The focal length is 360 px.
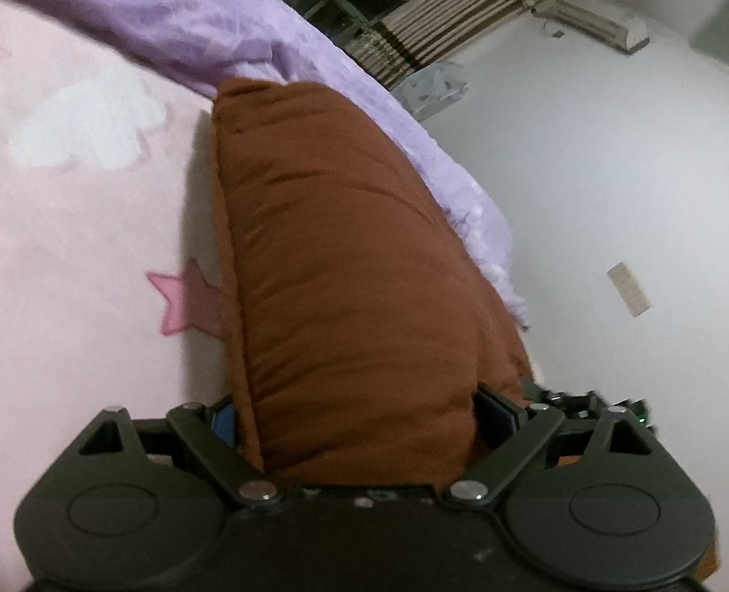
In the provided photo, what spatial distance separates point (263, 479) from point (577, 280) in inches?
65.67

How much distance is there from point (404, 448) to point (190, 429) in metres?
0.063

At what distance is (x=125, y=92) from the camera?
0.576ft

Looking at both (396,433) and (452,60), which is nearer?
(396,433)

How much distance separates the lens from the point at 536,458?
70 millimetres

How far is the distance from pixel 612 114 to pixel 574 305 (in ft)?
3.827

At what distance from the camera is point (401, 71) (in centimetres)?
222.5

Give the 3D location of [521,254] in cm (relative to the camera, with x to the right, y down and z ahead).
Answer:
(77.9, -20.5, 162.5)

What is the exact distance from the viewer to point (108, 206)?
0.440ft

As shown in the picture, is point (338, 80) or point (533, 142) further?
point (533, 142)

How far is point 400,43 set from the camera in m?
2.030

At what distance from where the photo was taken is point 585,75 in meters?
1.585

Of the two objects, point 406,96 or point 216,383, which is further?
point 406,96

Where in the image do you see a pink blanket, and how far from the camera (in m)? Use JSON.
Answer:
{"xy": [69, 227], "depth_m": 0.111}

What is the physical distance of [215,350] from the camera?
151 mm

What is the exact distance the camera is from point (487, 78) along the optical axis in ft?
6.874

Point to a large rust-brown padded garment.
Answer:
(351, 285)

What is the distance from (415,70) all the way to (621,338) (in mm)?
2241

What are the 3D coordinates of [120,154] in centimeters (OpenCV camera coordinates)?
(-13.7, -8.0, 15.4)
